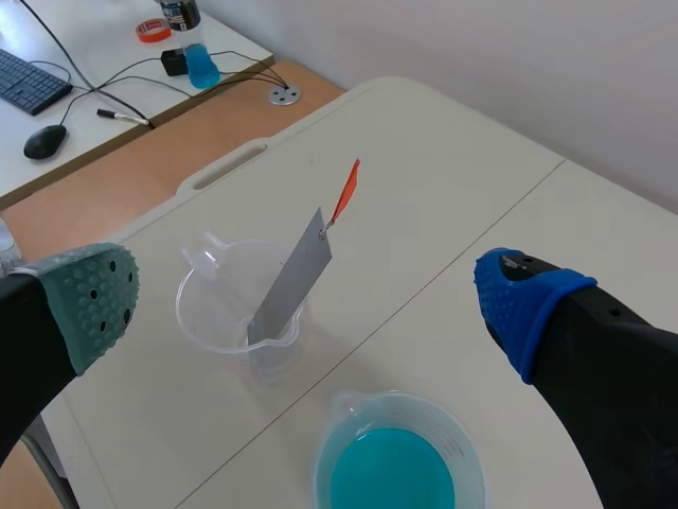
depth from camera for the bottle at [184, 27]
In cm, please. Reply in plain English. The camera is separated from the bottle at [184, 27] by 84.1 cm.
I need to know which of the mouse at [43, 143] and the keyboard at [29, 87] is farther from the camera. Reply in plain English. Comparing the keyboard at [29, 87] and the mouse at [43, 143], the more distant object is the keyboard.
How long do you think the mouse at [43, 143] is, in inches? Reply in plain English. A ruler laid along the mouse at [43, 143] would read about 3.7 in.
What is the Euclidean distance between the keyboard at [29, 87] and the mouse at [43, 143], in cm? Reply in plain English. In the real scene, the keyboard at [29, 87] and the mouse at [43, 143] are separated by 25.2 cm, point to point.
